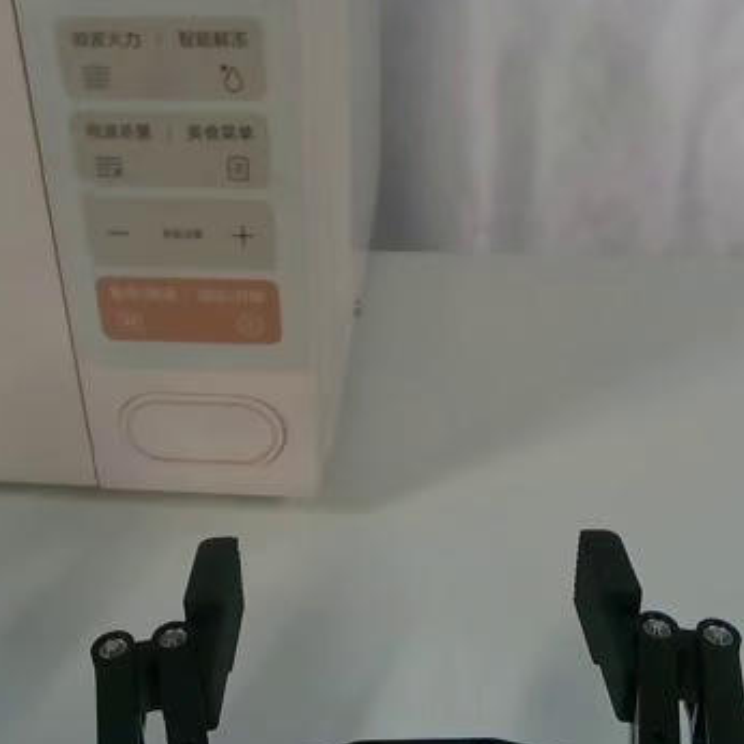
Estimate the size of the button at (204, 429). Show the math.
Real size ≈ 5.7 cm
Opposite edges: (121, 426), (284, 432)
Size in pixels = sqrt((284 - 121)^2 + (432 - 426)^2) = 163 px
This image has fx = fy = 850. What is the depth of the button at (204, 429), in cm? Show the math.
Distance = focal length * real size / size in pixels = 850 * 5.7 / 163 = 29.7 cm
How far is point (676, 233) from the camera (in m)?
0.60
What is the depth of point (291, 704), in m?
0.24
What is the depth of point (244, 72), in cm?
23.6
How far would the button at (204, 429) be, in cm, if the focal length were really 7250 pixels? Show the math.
Distance = focal length * real size / size in pixels = 7250 * 5.7 / 163 = 253.5 cm
